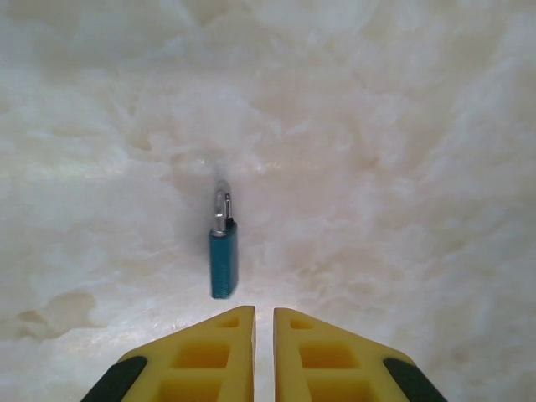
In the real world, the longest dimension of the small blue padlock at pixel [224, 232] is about 7 cm.
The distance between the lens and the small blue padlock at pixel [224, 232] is 20 cm.
